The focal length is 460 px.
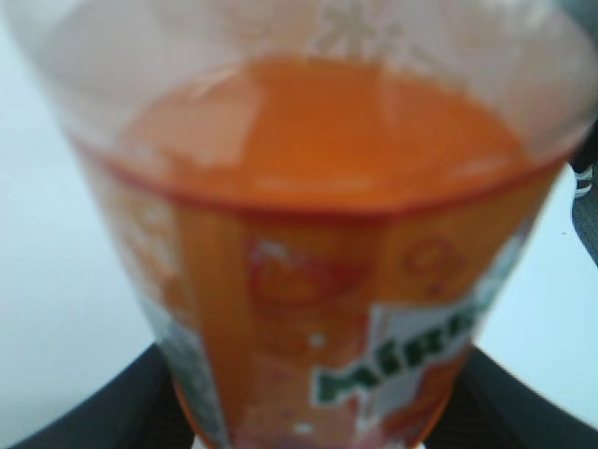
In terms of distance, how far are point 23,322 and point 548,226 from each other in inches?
9.67

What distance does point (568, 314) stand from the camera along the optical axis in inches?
7.73

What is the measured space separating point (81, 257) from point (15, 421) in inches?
2.83

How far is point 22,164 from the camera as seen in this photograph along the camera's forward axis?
248mm

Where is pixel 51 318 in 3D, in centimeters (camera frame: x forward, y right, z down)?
(19.6, -10.5, 4.6)

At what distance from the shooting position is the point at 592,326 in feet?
0.630

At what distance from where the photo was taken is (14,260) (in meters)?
0.216

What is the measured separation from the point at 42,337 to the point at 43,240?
0.170 ft

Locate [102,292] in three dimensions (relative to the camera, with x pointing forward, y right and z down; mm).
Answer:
(205, -87, 37)

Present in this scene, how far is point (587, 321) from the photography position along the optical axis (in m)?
0.194

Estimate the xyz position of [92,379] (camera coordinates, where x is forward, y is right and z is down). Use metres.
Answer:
(0.179, -0.080, 0.065)

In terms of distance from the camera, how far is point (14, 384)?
180 mm

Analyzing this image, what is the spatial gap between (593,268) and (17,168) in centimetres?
29.2

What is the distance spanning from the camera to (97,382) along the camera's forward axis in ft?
0.586

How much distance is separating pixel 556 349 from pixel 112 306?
0.606 feet

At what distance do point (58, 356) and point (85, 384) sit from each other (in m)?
0.018

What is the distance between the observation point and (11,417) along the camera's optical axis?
172mm

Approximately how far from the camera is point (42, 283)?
0.208 meters
